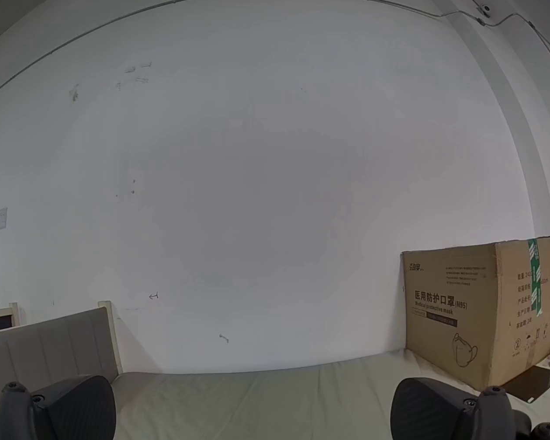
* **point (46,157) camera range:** 118 centimetres
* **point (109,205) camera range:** 114 centimetres
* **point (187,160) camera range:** 121 centimetres
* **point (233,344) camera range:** 105 centimetres
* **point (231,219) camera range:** 116 centimetres
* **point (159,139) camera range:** 122 centimetres
